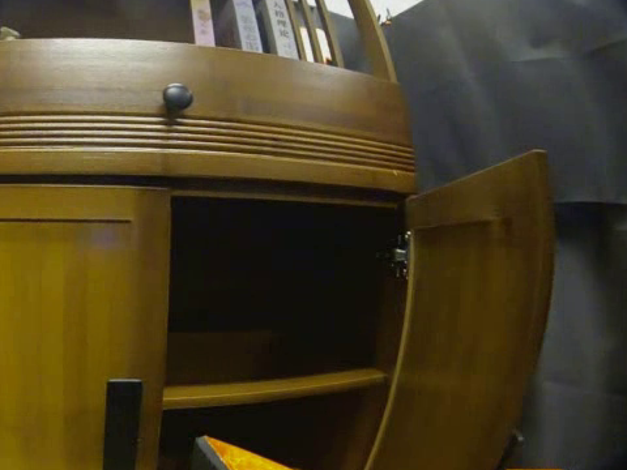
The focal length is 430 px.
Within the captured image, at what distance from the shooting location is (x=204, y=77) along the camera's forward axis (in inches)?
13.82

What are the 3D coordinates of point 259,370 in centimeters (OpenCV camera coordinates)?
(-5.3, 17.4, 45.9)

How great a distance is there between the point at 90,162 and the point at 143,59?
123 millimetres

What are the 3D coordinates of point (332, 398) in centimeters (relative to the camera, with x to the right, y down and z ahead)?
(4.7, 25.8, 57.2)

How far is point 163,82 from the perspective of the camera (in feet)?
1.082

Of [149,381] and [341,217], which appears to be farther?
[341,217]

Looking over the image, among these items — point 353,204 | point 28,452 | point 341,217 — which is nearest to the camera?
point 28,452

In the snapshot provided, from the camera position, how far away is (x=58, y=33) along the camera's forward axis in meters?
0.624

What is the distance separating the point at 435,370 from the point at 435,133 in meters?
0.950

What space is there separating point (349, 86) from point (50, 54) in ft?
0.990

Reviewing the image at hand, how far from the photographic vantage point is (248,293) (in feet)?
2.297

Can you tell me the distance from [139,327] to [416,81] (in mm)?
1217

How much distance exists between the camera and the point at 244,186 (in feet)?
1.211

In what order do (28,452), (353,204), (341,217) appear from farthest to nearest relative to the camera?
(341,217) → (353,204) → (28,452)

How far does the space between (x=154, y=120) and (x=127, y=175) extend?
6.0 cm

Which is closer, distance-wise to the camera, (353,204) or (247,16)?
(353,204)

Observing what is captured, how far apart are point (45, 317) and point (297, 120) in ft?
1.008

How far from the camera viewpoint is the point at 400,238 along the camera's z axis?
0.471 metres

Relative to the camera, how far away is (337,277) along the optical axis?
587 millimetres

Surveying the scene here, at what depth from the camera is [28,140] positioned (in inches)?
10.38

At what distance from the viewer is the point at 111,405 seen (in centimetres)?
28.8

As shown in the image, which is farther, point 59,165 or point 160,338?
point 160,338

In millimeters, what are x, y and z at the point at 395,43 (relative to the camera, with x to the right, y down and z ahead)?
(359, -701, 1289)
